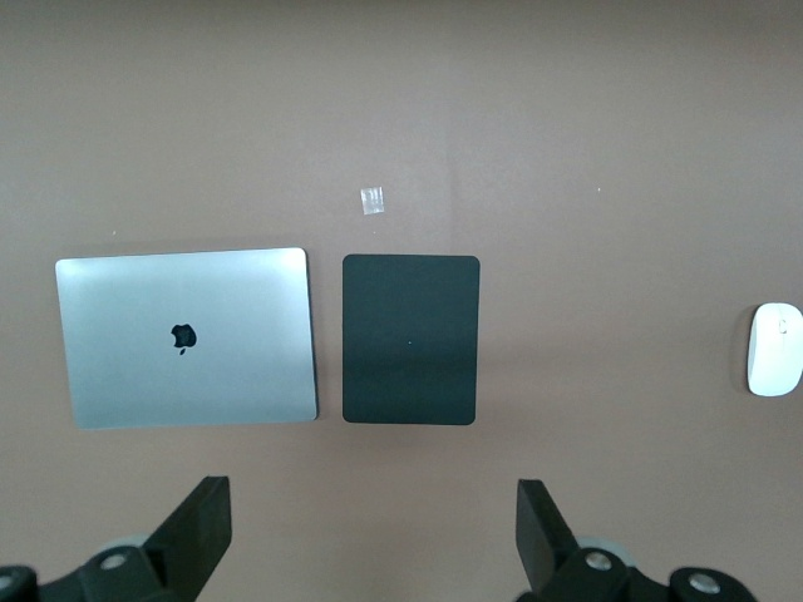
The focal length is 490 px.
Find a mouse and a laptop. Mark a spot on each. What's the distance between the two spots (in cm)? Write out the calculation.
Mouse: at (774, 349), depth ≈ 57.5 cm
Laptop: at (186, 337), depth ≈ 58.6 cm
Difference in the image plane ≈ 70.6 cm
Depth difference = 58.6 - 57.5 = 1.1 cm
Straight-line distance = sqrt(difference in the image plane^2 + depth difference^2) = sqrt(70.6^2 + 1.1^2) = 70.6 cm
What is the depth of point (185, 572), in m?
0.121
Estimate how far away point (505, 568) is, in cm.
62.1
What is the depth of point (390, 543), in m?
0.620
